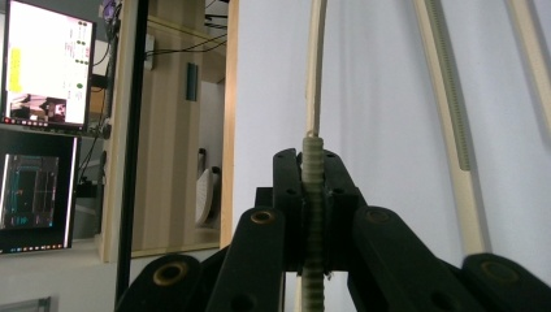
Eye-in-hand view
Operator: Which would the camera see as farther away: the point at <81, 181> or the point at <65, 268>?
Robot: the point at <81, 181>
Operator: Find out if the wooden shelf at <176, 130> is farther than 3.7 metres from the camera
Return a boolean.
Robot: false
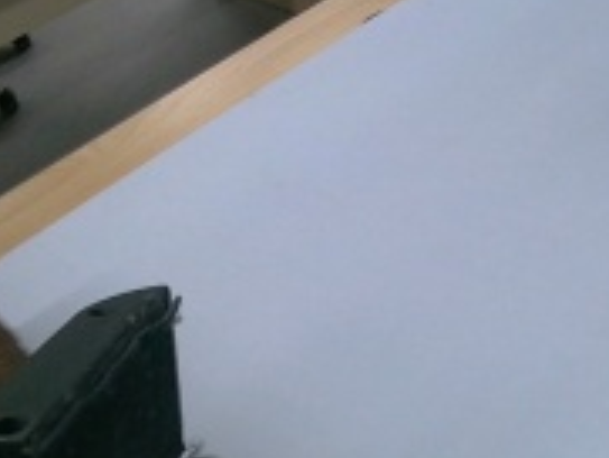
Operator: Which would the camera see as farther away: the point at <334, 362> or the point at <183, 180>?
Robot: the point at <183, 180>
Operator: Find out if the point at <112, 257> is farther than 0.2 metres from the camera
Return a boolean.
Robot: true
